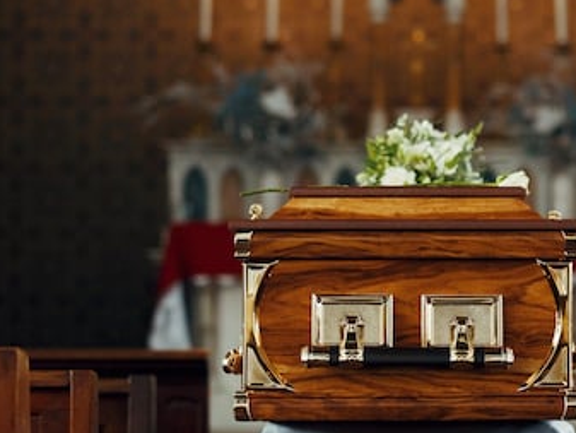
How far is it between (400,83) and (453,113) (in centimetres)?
42

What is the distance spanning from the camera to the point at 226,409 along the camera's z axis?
26.8 ft

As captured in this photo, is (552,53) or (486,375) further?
(552,53)

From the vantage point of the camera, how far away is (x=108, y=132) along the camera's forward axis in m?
10.2

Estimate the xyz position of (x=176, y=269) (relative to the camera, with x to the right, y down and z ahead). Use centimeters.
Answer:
(-53, 25, 837)

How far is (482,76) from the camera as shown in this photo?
1009 centimetres

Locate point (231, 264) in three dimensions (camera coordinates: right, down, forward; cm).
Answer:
(-27, 23, 833)

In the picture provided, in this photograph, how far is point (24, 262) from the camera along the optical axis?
10.1 m

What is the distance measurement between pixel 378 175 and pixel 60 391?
875mm

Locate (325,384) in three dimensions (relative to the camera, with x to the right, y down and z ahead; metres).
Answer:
(0.07, 0.33, 3.45)

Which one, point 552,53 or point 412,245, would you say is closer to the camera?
point 412,245

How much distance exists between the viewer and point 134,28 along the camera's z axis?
33.7 feet

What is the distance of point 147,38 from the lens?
10248 mm

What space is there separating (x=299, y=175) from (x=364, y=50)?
114cm

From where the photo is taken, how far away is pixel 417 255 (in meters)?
3.49

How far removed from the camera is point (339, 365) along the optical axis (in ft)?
11.3

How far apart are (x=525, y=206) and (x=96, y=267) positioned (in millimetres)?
6649

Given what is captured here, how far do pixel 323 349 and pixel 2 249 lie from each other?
273 inches

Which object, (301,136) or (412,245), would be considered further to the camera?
(301,136)

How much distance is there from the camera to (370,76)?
10.2 metres

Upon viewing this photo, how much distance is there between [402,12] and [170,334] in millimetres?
2869
